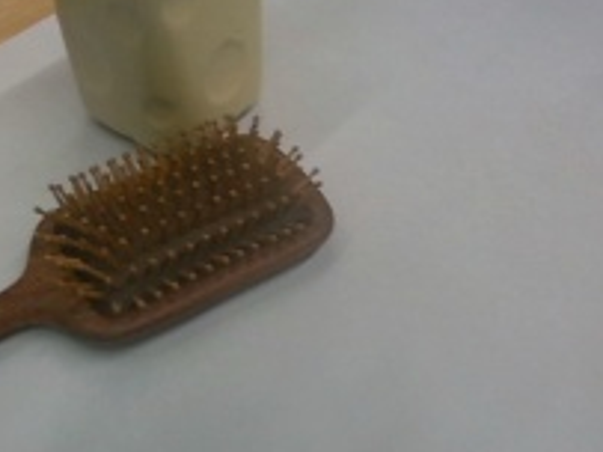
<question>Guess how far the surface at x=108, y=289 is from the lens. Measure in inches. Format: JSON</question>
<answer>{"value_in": 9.9}</answer>
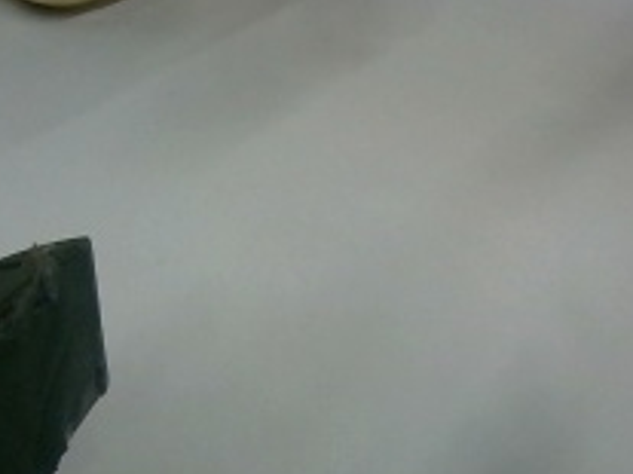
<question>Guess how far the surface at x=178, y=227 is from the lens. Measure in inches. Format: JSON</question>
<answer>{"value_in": 7.7}</answer>
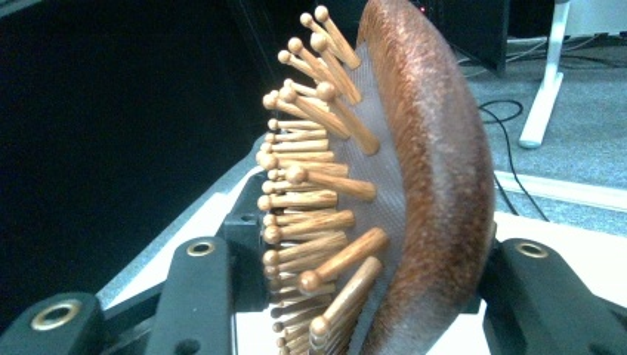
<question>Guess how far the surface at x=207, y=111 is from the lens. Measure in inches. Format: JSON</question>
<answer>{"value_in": 49.4}</answer>
